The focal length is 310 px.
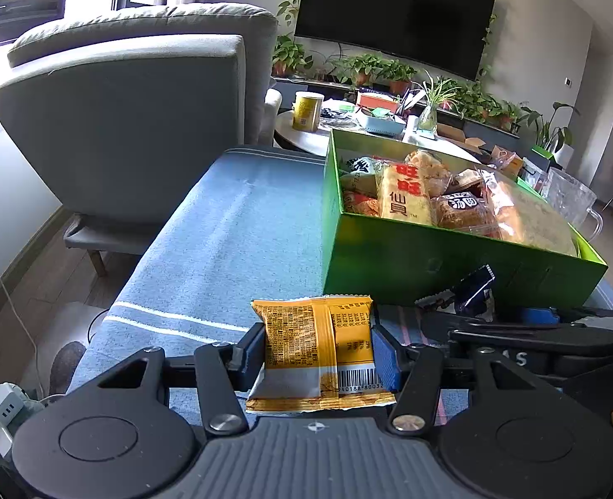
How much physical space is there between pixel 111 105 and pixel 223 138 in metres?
0.21

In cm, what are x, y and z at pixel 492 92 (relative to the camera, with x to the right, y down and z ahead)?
(170.0, -147.1, 225.4)

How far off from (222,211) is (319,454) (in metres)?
0.27

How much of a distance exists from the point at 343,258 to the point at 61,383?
758 millimetres

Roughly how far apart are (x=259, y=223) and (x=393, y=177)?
0.13 m

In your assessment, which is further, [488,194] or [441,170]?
[441,170]

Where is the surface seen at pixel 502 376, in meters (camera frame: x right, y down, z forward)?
(0.060, 0.038, 0.076)

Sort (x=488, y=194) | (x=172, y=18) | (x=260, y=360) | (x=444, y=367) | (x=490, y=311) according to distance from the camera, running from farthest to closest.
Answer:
(x=172, y=18) > (x=488, y=194) > (x=490, y=311) > (x=260, y=360) > (x=444, y=367)

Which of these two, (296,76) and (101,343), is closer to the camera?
(101,343)

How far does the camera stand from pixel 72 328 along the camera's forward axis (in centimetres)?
67.6

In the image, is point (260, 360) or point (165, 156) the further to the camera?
point (165, 156)

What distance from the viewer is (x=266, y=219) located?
0.29 meters

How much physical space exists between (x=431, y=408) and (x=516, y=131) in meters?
3.18

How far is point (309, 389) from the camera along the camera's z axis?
12.1 cm

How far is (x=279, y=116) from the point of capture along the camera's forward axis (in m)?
1.01

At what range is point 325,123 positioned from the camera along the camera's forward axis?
99.1 cm

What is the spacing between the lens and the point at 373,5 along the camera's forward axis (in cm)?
183.0

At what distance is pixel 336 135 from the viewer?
1.126 ft

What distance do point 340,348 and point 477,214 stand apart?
0.540 ft

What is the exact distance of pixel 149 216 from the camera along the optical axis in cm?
71.9

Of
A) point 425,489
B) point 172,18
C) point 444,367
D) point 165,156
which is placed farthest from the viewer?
point 165,156

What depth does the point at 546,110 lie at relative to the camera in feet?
7.51

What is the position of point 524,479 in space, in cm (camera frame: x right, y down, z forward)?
(3.9, 4.1, 3.4)
